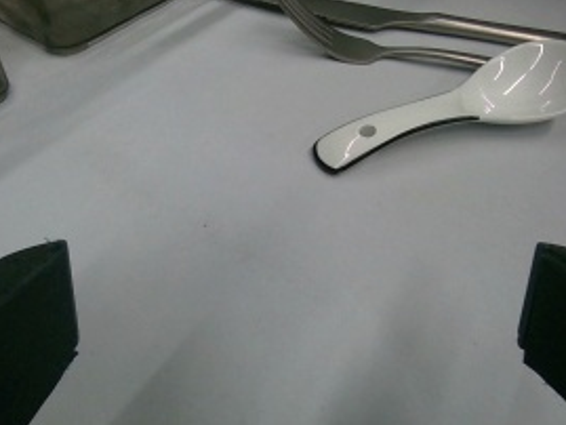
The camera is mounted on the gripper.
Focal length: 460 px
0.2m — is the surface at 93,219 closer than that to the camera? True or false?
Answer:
True
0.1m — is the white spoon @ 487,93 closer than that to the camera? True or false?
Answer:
False
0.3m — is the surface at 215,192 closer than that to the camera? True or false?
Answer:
True
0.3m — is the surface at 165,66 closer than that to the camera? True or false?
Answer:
True
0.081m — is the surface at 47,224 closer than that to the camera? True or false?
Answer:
False
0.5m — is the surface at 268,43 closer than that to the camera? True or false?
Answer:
True
